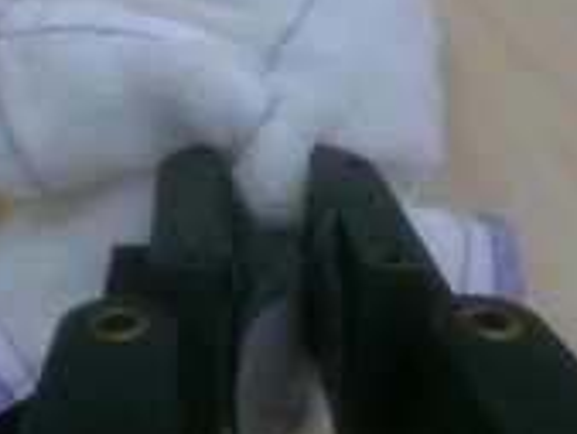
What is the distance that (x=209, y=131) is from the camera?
0.102 meters

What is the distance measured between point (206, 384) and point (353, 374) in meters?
0.015

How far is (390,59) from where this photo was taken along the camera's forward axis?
0.122 meters

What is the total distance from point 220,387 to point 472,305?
2.6 cm

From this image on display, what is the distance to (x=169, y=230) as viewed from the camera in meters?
0.081

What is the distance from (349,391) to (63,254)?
54mm

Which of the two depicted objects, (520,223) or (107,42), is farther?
(520,223)

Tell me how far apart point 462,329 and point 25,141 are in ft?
0.209

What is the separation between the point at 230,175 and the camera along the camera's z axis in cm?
10.1

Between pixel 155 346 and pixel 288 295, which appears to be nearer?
pixel 155 346

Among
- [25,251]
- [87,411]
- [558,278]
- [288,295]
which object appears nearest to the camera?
[87,411]

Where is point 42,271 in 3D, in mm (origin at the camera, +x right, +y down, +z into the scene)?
(-38, 8, 112)

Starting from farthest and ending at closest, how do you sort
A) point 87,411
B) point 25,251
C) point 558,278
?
point 558,278
point 25,251
point 87,411

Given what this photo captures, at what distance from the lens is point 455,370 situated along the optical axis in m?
0.067

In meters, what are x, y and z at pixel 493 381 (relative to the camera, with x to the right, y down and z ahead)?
(0.017, 0.013, 0.065)

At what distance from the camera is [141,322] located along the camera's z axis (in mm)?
69

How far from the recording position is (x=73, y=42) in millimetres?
97

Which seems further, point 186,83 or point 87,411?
point 186,83

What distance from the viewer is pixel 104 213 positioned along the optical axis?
11.2 cm

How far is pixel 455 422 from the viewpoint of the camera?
0.066m

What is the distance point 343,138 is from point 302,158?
0.014m

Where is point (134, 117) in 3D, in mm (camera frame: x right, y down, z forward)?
(-22, -14, 102)

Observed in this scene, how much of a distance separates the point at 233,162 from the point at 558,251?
0.105 m
